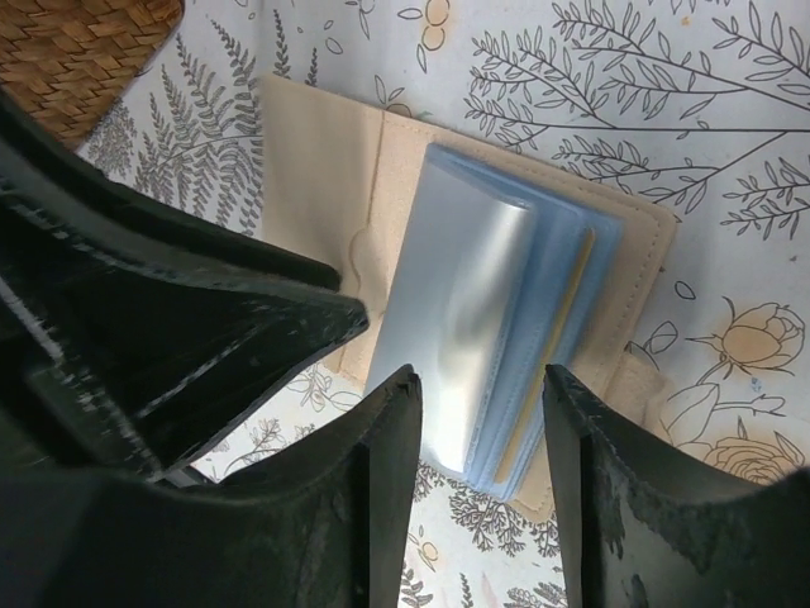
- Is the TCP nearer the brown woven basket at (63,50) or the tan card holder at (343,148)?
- The tan card holder.
